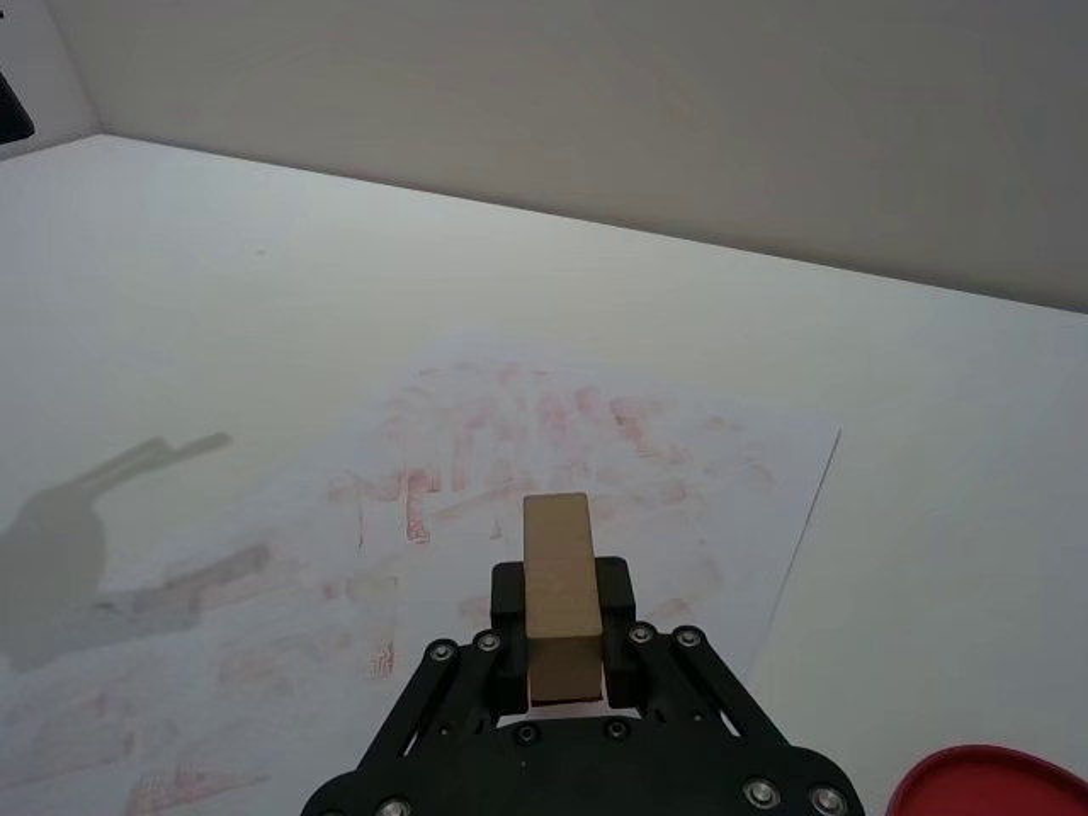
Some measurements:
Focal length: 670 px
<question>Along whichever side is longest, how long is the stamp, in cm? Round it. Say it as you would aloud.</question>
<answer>Five centimetres</answer>
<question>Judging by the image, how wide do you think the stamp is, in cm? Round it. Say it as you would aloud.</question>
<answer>Two centimetres</answer>
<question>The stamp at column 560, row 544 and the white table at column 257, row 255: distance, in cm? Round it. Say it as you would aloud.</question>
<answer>Thirty-eight centimetres</answer>
